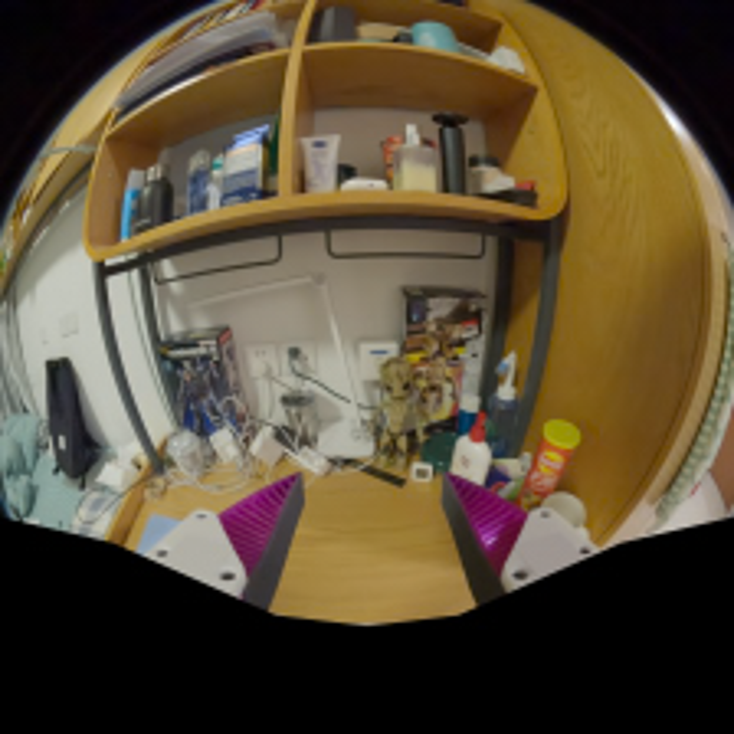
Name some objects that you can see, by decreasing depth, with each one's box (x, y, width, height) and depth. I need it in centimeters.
- white desk lamp: [190, 275, 184, 184]; 70.3 cm
- brown figurine: [377, 357, 49, 112]; 62.7 cm
- white cable: [167, 469, 85, 26]; 56.1 cm
- clear pump bottle: [488, 351, 30, 108]; 55.9 cm
- white bottle with red cap: [449, 413, 43, 72]; 47.1 cm
- red chip canister: [518, 419, 62, 92]; 36.6 cm
- white tube: [301, 134, 40, 59]; 33.2 cm
- black cylindrical bottle: [433, 111, 36, 82]; 30.6 cm
- clear pump bottle: [393, 125, 46, 68]; 30.5 cm

